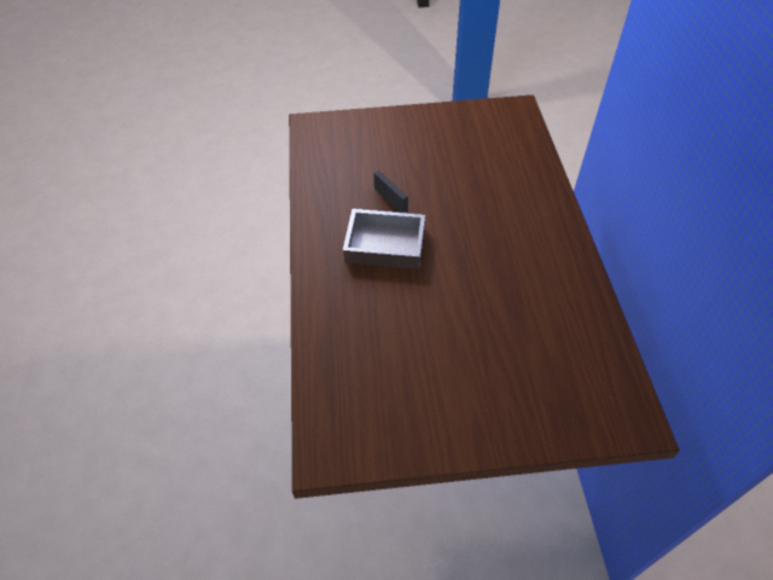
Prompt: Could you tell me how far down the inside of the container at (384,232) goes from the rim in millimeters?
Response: 27 millimeters

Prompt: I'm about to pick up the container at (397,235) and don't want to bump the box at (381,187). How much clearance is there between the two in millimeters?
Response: 26 millimeters

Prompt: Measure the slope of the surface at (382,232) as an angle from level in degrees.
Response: 0 degrees

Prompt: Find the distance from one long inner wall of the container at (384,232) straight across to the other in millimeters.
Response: 84 millimeters

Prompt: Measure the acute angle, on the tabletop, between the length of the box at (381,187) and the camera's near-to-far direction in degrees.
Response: 35 degrees

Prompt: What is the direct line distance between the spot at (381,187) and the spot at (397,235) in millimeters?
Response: 112 millimeters

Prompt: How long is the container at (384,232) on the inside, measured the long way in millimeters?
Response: 118 millimeters

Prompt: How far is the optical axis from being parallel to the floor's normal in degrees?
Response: 37 degrees

